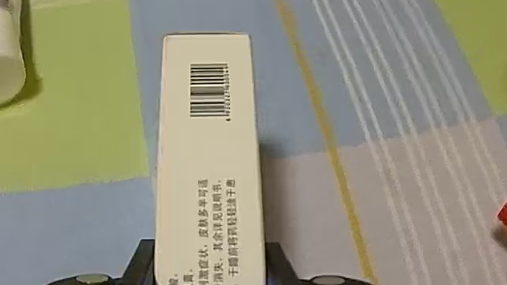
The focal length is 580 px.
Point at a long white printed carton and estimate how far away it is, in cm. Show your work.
Location: (206, 195)
Edge pixels: (156, 223), (263, 223)
Span in the image = 263 - 156 = 107 px
Actual span ≈ 2.5 cm
Distance = focal length · actual span / span in the image = 580 · 2.5 / 107 = 13.6 cm
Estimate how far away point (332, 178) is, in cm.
21.8
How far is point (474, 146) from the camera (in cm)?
22.5
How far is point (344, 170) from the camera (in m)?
0.220
